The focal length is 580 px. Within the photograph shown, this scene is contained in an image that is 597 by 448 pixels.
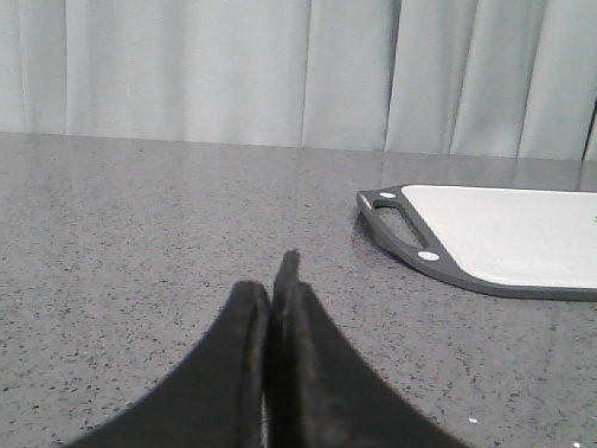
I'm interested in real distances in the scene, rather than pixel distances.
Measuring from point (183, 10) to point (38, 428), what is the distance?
1.940 feet

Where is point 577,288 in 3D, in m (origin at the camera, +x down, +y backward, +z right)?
(0.043, -0.405, 0.188)

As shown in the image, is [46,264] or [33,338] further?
[46,264]

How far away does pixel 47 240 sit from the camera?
440mm

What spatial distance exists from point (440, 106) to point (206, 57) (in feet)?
1.05

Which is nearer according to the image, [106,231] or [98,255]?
[98,255]

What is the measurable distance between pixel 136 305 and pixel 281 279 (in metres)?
0.25

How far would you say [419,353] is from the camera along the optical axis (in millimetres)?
328

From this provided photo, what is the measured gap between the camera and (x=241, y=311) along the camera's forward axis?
0.10 m

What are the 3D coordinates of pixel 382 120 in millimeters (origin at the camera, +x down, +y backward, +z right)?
(-142, -794, 114)

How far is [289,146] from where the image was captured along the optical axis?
0.80 meters

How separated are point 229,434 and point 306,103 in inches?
29.08

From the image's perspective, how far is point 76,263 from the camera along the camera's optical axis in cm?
40.4

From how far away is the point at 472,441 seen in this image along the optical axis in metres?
0.27

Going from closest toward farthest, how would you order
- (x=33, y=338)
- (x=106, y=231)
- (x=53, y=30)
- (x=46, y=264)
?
(x=33, y=338) → (x=46, y=264) → (x=106, y=231) → (x=53, y=30)

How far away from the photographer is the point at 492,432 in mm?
272

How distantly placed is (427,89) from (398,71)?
0.153ft

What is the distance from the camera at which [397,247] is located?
44.3 cm

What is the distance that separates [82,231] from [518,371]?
1.079 feet

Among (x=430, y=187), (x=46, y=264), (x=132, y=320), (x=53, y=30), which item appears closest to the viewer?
(x=132, y=320)

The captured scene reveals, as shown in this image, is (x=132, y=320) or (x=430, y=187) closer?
(x=132, y=320)

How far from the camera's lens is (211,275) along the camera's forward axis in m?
0.40

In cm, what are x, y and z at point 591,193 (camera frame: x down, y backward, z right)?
(-3.3, -63.4, 31.2)
